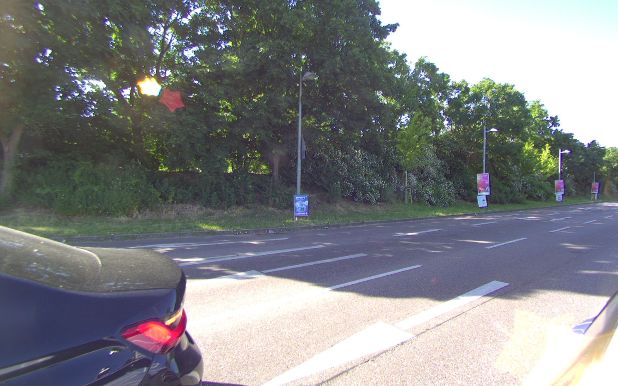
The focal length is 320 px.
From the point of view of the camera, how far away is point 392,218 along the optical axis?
16.1 metres

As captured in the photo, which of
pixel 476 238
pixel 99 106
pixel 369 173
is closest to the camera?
pixel 476 238

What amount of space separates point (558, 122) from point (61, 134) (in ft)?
197

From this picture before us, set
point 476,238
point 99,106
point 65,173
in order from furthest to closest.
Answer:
point 65,173 > point 99,106 > point 476,238

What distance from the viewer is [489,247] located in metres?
8.49

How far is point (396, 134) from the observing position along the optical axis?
25.1m

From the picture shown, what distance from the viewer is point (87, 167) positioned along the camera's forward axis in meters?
12.4

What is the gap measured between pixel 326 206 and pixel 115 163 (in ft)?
34.5

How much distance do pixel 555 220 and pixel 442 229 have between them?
8.67 meters

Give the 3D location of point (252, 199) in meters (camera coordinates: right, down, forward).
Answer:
(-2.55, 0.50, 15.70)

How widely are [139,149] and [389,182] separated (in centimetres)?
1745

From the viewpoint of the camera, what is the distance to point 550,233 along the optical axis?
11424 millimetres

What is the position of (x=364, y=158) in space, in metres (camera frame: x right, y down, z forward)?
(4.57, -2.31, 24.55)

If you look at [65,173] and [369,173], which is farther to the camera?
[369,173]

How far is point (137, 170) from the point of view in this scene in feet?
44.5

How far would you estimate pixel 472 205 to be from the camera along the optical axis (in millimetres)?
26416

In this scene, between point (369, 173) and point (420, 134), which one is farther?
point (420, 134)

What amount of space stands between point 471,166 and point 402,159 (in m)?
9.12

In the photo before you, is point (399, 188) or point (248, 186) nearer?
point (248, 186)

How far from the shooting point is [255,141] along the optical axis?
1530 centimetres

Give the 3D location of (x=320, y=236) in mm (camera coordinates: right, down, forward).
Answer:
(515, 1498, 10583)

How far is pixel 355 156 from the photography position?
2191 cm

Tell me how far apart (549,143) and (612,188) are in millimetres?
33940
